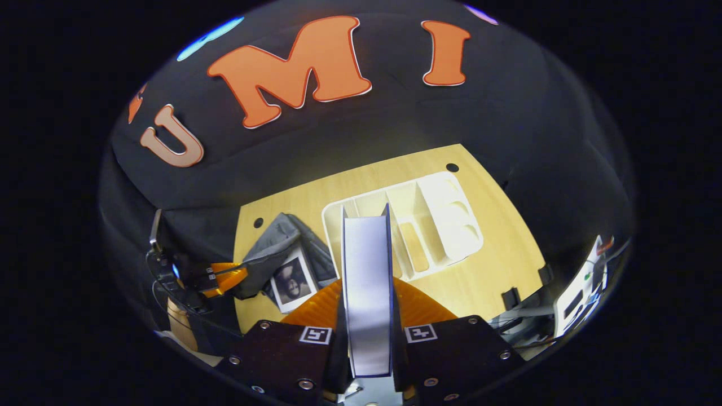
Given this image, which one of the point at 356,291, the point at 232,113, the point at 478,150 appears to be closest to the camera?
the point at 356,291

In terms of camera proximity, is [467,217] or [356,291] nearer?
[356,291]

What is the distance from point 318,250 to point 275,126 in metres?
0.441

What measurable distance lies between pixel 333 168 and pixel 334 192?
10.4 cm

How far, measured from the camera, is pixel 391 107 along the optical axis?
44.2 centimetres

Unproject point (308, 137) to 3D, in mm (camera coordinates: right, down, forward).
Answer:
(-163, -244, 500)

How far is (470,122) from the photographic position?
526mm

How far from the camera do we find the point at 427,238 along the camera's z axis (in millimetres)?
484

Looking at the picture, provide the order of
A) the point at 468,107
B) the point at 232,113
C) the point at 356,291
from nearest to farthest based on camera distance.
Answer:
1. the point at 356,291
2. the point at 232,113
3. the point at 468,107

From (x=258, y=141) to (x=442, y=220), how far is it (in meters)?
0.570

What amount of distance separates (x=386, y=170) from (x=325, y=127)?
1.030ft

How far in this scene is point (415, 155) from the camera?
0.705m

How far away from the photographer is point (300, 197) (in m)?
0.711

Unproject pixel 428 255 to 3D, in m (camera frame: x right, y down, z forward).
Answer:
(0.187, 0.154, 0.466)

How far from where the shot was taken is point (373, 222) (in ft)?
0.431

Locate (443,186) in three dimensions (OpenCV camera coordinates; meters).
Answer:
(0.198, -0.056, 0.406)

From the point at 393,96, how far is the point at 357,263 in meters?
0.489

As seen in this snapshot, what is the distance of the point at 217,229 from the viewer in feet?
2.424

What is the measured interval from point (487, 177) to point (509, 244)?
316 mm

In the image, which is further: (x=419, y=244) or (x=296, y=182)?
(x=296, y=182)

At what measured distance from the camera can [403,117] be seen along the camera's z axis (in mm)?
485

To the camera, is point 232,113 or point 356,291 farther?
point 232,113

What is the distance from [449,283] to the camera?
1.338ft
